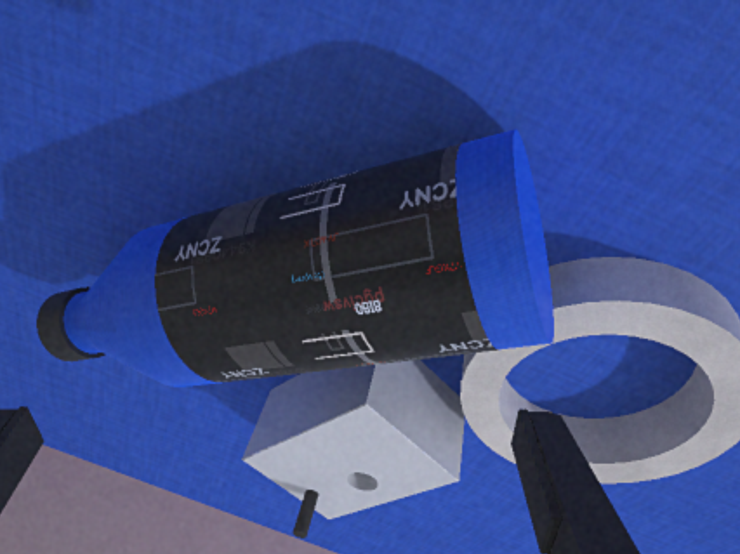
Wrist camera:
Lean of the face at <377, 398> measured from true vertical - 0 degrees
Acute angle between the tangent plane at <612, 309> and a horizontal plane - 2 degrees
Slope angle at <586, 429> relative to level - 90 degrees
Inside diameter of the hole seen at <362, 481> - 0.014 m
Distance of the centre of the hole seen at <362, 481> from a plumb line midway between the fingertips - 0.144 m
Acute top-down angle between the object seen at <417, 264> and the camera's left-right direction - 21 degrees
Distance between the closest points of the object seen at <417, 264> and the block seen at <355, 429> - 0.021 m
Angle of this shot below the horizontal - 50 degrees
